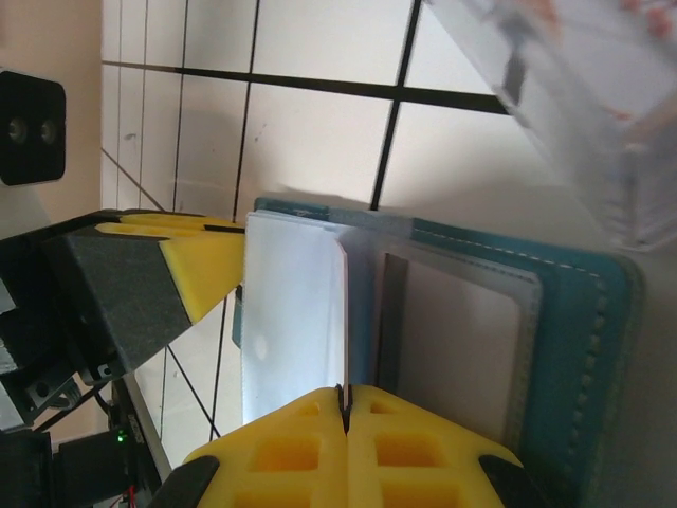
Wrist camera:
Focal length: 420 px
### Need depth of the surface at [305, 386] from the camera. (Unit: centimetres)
14.0

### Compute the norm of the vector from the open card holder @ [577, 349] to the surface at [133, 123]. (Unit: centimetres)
40.2

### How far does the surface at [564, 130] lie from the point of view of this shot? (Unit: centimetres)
8.5

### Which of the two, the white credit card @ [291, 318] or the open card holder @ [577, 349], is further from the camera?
white credit card

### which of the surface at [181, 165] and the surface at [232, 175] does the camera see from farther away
surface at [181, 165]

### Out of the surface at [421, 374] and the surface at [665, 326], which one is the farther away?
surface at [421, 374]

